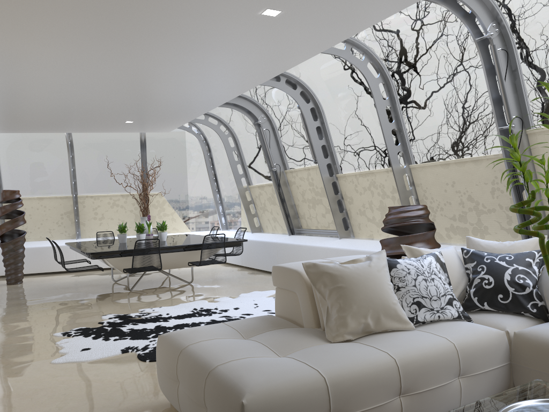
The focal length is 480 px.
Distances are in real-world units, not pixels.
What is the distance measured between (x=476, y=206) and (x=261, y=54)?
116 inches

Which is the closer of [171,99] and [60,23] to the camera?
[60,23]

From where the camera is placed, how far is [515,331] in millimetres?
2955

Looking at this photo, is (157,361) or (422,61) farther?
(422,61)

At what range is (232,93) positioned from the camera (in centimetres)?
671

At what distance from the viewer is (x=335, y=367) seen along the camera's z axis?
2.40 m

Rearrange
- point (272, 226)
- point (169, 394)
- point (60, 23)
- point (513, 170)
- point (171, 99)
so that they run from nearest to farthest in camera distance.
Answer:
point (169, 394), point (60, 23), point (513, 170), point (171, 99), point (272, 226)

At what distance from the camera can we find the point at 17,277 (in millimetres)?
9154

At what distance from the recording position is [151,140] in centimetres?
1089

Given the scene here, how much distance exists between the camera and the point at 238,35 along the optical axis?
445cm

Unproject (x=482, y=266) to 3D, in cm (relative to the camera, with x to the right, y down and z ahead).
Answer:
(149, 43, 341)

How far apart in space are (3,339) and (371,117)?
5.14 meters

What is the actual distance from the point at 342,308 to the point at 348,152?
4472mm

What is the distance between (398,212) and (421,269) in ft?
6.21

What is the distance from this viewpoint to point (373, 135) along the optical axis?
6.52 m

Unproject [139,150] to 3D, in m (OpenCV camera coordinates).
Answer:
(-3.11, -1.28, 10.93)

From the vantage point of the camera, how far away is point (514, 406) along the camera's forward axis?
1965 millimetres

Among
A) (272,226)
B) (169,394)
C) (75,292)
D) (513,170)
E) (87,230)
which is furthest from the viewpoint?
(87,230)

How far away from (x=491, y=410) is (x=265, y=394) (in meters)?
0.95

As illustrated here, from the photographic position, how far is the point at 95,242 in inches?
351

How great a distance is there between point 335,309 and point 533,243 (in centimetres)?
178

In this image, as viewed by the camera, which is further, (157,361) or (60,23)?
(60,23)

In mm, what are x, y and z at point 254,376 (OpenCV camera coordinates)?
(-94, 818, 2278)
